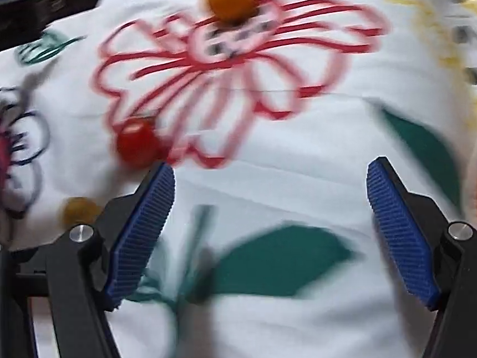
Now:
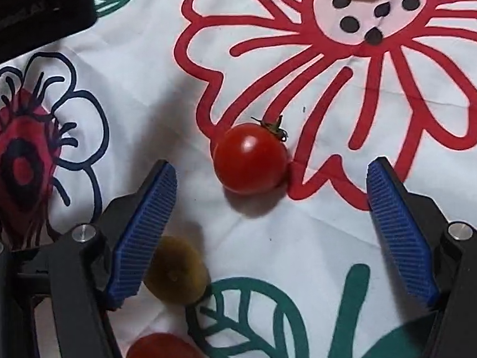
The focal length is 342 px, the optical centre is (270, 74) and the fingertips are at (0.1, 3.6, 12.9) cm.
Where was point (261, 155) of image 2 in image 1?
[140, 136]
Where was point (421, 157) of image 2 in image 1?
[254, 129]
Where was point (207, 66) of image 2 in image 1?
[116, 87]
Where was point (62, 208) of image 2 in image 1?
[12, 191]
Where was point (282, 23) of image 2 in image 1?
[169, 53]
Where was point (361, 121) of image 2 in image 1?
[215, 111]
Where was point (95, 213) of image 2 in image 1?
[37, 194]
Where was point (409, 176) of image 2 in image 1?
[243, 142]
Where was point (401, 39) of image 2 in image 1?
[251, 52]
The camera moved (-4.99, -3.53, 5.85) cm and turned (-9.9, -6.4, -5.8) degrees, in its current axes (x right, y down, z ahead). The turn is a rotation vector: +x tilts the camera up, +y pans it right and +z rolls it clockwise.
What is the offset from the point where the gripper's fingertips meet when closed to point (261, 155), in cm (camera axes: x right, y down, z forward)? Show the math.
In image 1: (140, 136)
Lens distortion: small
Without the rotation = (140, 136) rotated by (9.9, 6.4, 5.8) degrees = (181, 64)
Shift in y = 64 - 155 = -91 px
Pixels from centre = 64 - 74 = -10 px
Depth = (focal length * move down - pixels from centre * move ahead) / shift = (342 * (-3.53) - (-10) * 5.85) / (-91) = (-1207.26 - (-58.5)) / (-91) = -1148.76 / (-91) = 12.6 cm
Right of the camera = (x - centre x) * depth / focal length = (261 - 270) * 12.6 / 342 = -0.3 cm
Down from the camera = (y - centre y) * depth / focal length = (155 - 74) * 12.6 / 342 = 3.0 cm
From the fingertips = (right, down, depth) - fingertips = (-0.3, 3.0, 12.6) - (0.1, 3.6, 12.9) = (-0.4, -0.6, -0.3) cm
Between the fingers? yes
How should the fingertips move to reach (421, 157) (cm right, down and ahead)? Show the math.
In image 1: (254, 129)
Lens distortion: too large to triangulate
Depth by eye ≈ 12.1 cm
Right of the camera ≈ 5.8 cm
Down from the camera ≈ 3.2 cm
From the fingertips = (right, down, depth) - fingertips = (5.8, 3.2, 12.1) - (0.1, 3.6, 12.9) = (5.7, -0.4, -0.8) cm
Between the fingers? no
